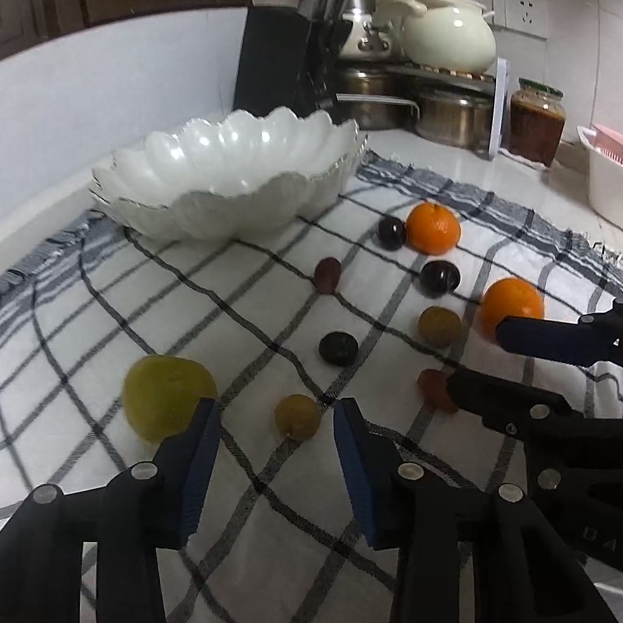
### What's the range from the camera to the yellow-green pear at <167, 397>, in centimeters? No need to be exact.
14

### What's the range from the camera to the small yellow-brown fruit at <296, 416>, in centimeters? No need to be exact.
16

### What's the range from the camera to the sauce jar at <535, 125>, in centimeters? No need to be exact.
37

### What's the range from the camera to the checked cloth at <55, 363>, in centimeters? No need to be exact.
22

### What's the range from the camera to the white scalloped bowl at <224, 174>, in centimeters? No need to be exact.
39

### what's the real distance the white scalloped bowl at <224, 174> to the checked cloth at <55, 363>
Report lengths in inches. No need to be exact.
12

